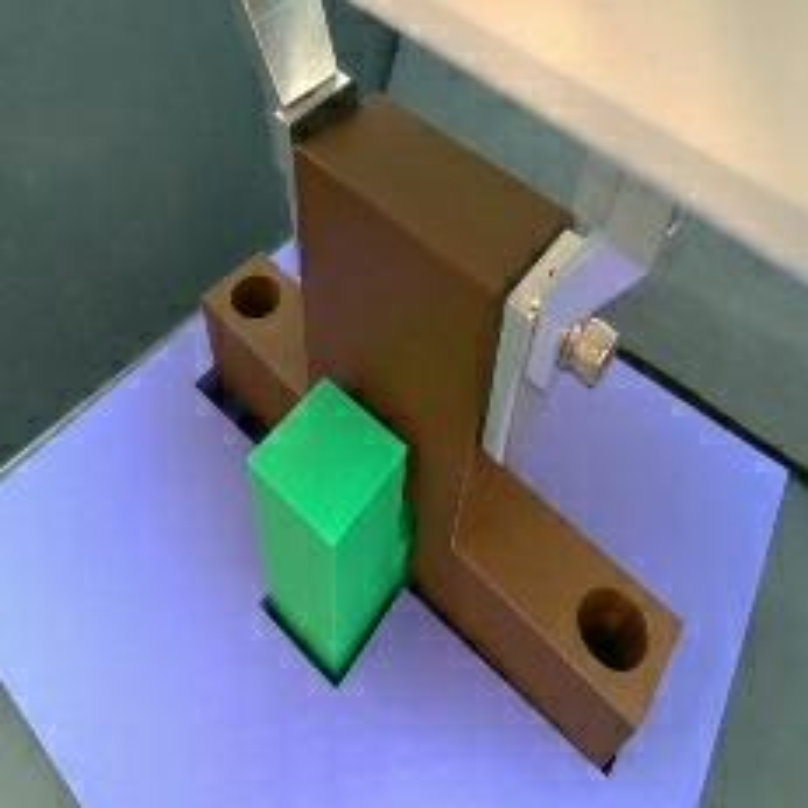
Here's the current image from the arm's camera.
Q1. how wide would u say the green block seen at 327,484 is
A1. 4.4 centimetres

